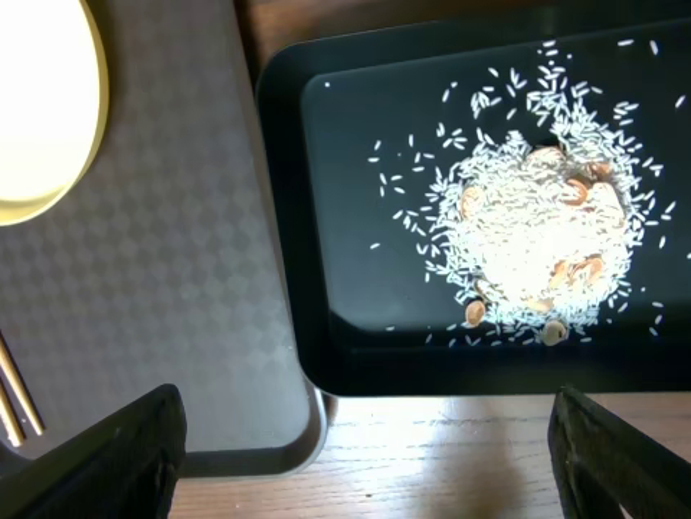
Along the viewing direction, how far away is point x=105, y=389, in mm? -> The camera is 348 mm from point x=105, y=389.
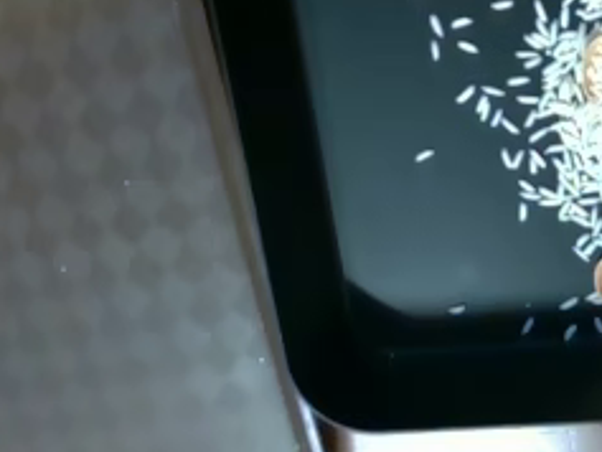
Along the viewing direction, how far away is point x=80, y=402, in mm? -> The camera is 328 mm from point x=80, y=402.
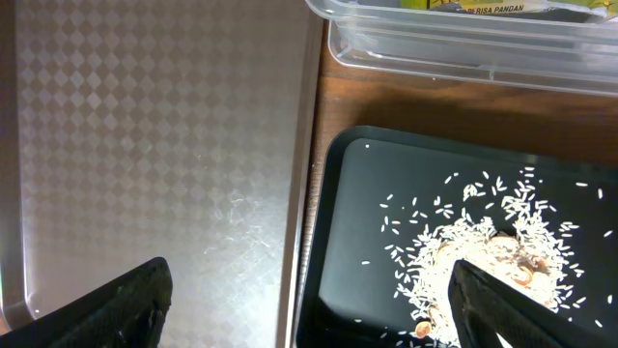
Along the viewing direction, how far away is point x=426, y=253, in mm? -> The camera is 246 mm from point x=426, y=253.
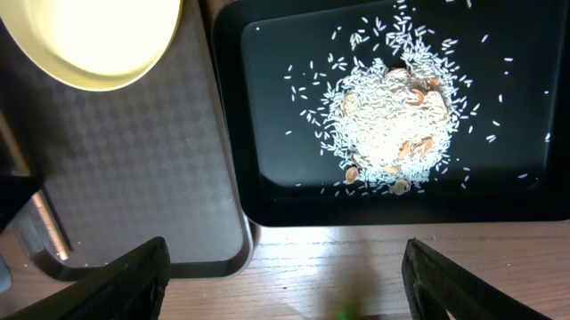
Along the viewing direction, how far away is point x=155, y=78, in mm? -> The camera is 279 mm from point x=155, y=78.
